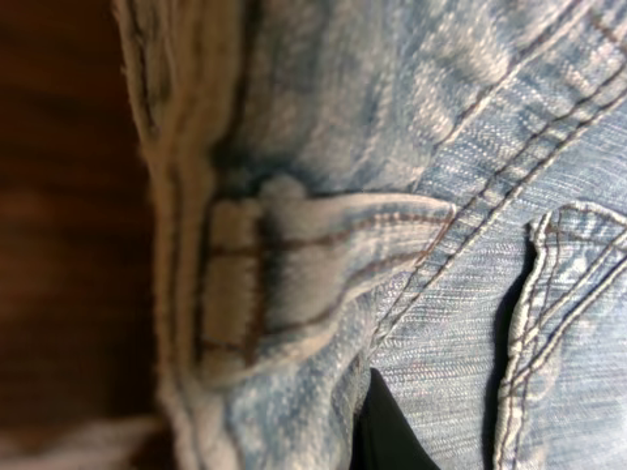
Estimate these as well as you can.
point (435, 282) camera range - 12 cm.
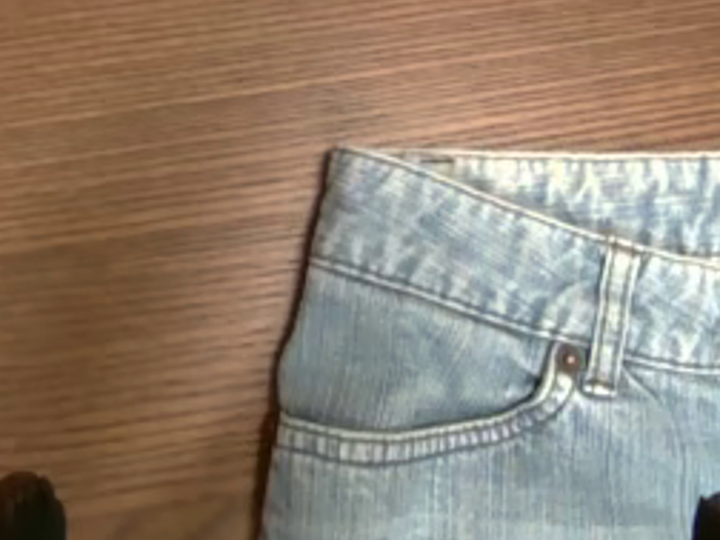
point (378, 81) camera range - 32 cm.
